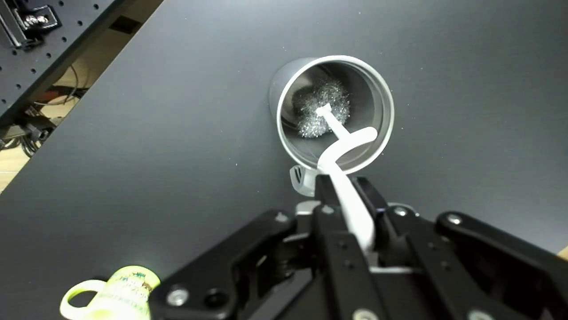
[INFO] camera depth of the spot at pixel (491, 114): 476 mm.
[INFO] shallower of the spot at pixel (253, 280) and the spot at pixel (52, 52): The spot at pixel (253, 280).
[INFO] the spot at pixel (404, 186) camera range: 500 mm.
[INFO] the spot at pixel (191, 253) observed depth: 513 mm.
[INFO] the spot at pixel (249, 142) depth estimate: 469 mm.
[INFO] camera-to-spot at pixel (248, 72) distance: 443 mm.
